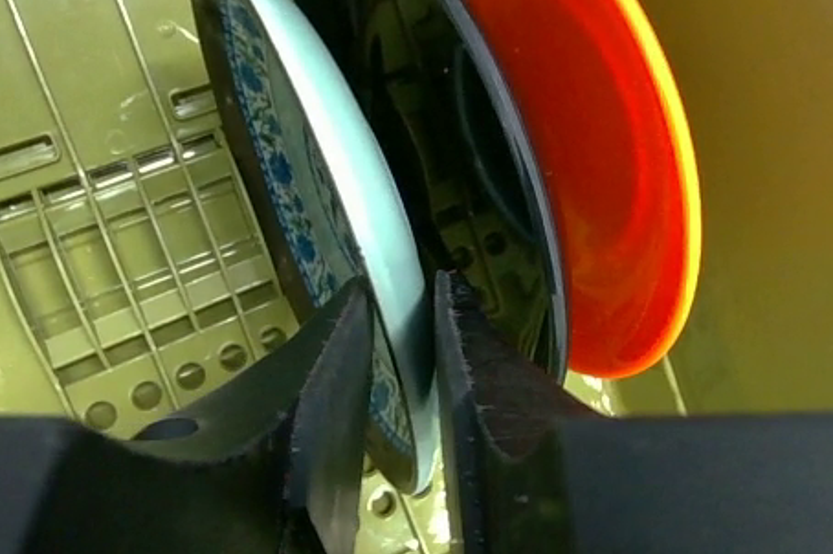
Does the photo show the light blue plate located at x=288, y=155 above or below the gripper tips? above
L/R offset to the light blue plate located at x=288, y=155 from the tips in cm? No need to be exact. 4 centimetres to the left
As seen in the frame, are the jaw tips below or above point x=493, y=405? above
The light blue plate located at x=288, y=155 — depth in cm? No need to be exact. ~21 centimetres
